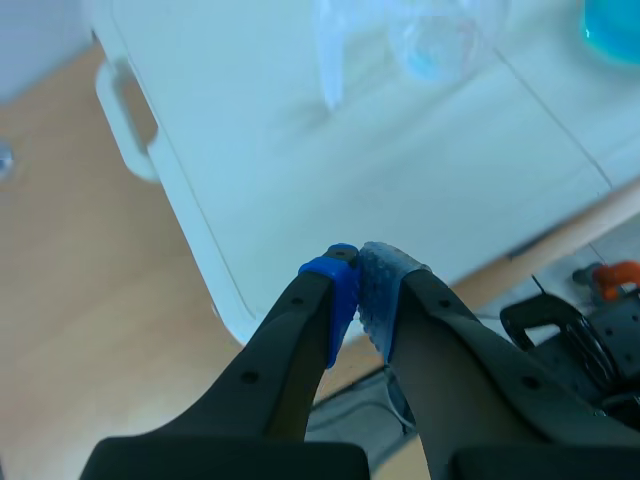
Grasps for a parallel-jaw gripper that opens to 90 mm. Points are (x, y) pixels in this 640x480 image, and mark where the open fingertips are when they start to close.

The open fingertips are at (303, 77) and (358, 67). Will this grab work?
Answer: Yes

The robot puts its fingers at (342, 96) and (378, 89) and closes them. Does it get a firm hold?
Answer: No

